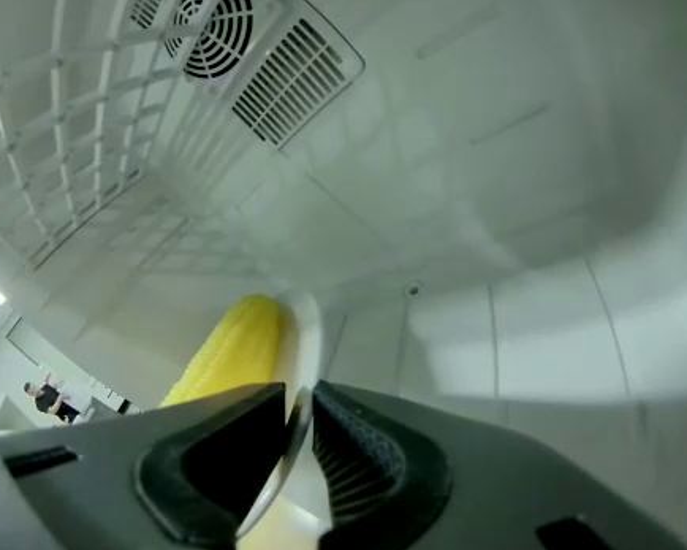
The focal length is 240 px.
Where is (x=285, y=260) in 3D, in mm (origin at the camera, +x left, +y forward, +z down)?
(66, 269, -17)

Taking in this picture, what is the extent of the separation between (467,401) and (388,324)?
0.273 ft

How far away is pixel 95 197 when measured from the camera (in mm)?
137

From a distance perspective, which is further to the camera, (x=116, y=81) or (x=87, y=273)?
(x=87, y=273)

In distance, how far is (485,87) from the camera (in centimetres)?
10.7

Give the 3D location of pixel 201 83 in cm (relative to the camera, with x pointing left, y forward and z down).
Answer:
(10.2, 13.1, -14.7)

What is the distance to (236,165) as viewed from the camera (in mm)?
191

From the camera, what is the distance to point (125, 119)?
0.106 metres

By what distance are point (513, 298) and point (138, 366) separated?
29.8 cm

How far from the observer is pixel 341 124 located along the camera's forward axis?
0.148 m

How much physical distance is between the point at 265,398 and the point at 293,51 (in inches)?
7.62

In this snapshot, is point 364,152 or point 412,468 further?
point 364,152

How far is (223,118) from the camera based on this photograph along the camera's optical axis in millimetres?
158

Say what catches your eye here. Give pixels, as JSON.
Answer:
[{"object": "corn", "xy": [228, 346]}, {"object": "fan vent", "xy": [214, 21]}]

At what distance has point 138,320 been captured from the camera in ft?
0.562

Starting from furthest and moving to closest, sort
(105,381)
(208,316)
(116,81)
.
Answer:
(208,316) > (105,381) > (116,81)

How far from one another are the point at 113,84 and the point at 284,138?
0.121 m

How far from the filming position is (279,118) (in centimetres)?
15.3
